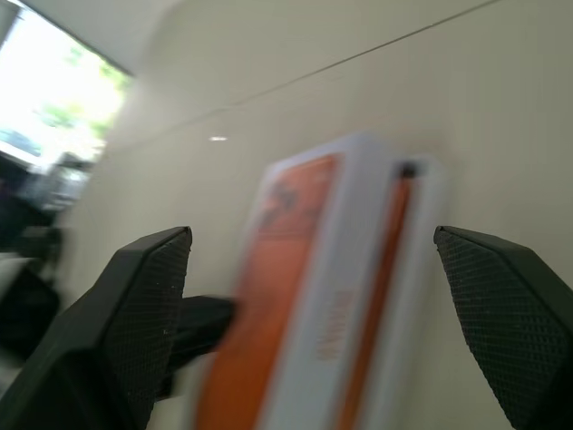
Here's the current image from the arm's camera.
How far is point <403, 264> from me, looking through this camera? Use inches. Round it. -> 6 inches
Which is closer: point <161, 259>, point <395, 322>? -> Point <161, 259>
From the camera, how far is point <125, 276>? Use inches. Round it. -> 3 inches
